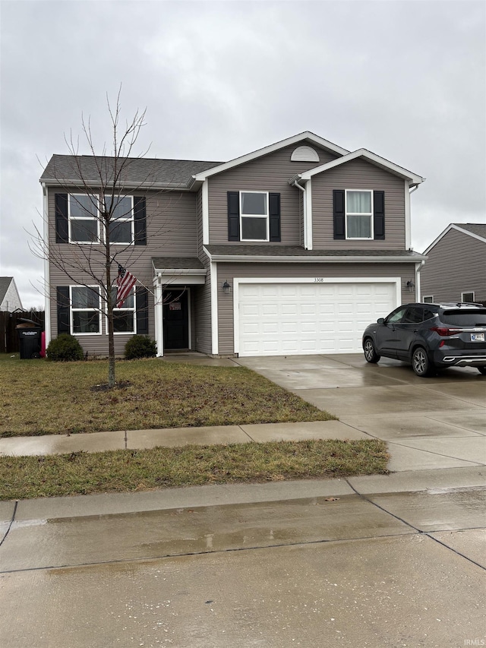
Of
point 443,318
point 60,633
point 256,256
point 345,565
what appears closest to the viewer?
point 60,633

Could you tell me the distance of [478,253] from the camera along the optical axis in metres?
26.2

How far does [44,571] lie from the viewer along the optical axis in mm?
3662

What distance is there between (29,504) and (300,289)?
529 inches

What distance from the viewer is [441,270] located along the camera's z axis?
96.8 feet

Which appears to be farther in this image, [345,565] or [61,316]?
[61,316]

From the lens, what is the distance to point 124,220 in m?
18.1

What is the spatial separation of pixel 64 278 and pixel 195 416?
11433 millimetres

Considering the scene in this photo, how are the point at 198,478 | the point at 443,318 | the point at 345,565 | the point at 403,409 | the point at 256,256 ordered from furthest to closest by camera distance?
the point at 256,256, the point at 443,318, the point at 403,409, the point at 198,478, the point at 345,565

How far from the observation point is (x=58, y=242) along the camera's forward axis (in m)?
17.6

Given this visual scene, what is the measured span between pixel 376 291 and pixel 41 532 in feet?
50.0

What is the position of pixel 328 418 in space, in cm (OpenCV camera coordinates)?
(132, 147, 833)

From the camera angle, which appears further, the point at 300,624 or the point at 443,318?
the point at 443,318

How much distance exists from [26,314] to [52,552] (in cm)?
2057

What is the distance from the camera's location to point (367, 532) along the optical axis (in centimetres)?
425

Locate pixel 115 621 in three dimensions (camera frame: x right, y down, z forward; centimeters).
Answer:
(-72, 168, 304)

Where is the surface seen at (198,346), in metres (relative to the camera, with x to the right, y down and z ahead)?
(-1.60, 0.82, 19.33)

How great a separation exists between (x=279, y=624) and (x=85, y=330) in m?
16.1

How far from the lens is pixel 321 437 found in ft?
23.6

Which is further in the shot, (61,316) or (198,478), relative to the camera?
(61,316)

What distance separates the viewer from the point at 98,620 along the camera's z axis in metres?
3.05

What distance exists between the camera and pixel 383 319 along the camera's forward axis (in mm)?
14266

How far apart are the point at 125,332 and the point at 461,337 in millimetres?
10943
